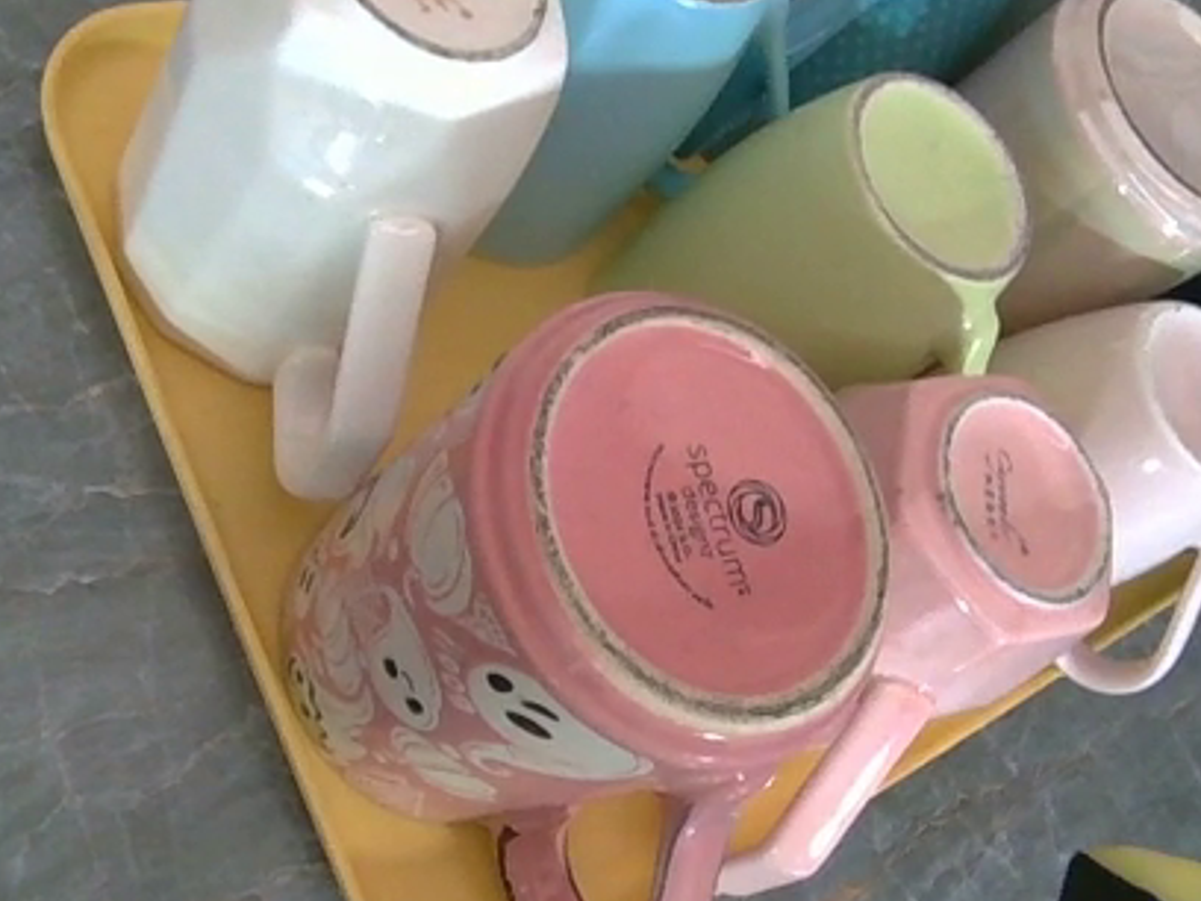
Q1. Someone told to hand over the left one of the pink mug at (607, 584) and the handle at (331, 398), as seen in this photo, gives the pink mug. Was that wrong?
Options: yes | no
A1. yes

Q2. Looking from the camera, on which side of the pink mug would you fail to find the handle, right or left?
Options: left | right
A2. right

